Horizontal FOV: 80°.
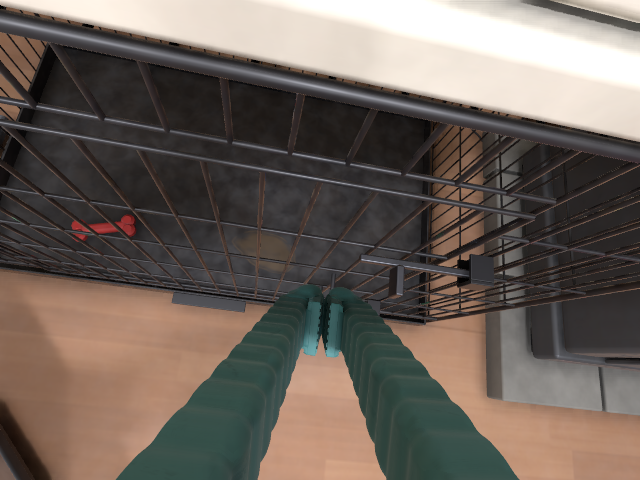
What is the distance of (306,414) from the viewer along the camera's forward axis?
2.846 ft

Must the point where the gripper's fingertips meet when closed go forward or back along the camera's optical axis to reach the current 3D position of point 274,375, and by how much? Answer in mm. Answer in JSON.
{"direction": "back", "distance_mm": 154}

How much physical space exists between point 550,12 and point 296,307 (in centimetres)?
19.8

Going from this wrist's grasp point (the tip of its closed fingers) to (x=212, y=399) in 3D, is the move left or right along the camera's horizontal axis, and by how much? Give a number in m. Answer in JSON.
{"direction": "left", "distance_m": 0.034}

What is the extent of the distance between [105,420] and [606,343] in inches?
39.88

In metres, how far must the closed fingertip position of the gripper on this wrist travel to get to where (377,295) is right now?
0.685

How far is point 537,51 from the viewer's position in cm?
14.8

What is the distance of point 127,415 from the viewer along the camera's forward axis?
808 millimetres

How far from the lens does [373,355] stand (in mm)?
173

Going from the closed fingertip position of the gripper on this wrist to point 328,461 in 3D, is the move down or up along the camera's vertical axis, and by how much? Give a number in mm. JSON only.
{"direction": "down", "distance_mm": 431}

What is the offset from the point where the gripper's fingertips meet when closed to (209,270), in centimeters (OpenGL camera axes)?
(-17.2, 1.4, -29.1)

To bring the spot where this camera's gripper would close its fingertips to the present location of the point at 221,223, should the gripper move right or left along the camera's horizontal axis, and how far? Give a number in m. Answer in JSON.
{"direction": "left", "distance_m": 0.094}

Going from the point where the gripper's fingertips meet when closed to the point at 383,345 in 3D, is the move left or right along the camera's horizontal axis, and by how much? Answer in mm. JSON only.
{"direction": "right", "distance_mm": 28}

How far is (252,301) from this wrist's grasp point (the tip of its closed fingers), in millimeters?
597

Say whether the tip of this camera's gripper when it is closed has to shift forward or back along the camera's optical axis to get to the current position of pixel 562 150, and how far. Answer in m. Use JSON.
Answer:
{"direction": "forward", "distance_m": 0.289}

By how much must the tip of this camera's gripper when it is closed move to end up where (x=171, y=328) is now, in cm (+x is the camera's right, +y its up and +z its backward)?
(-34.0, -14.1, -57.3)

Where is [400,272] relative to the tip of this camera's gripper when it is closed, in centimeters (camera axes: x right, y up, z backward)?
(7.5, 2.9, -7.0)

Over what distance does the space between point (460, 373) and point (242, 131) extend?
0.839 m

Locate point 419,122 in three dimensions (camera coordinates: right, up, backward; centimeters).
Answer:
(29.4, 34.7, -113.0)

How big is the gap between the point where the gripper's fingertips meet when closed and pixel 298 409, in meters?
0.658
